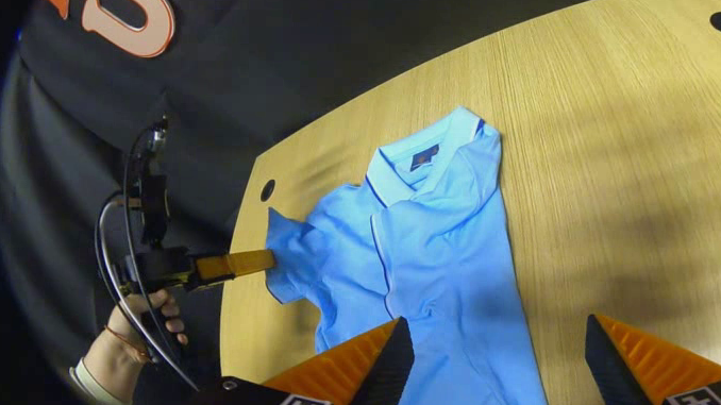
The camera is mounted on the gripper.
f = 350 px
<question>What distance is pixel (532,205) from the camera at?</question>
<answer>11.0 inches.</answer>
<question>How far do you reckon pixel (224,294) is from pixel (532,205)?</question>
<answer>26.9 inches.</answer>
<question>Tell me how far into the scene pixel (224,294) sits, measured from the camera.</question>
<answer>28.0 inches.</answer>
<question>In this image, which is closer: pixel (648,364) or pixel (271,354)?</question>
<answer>Pixel (648,364).</answer>
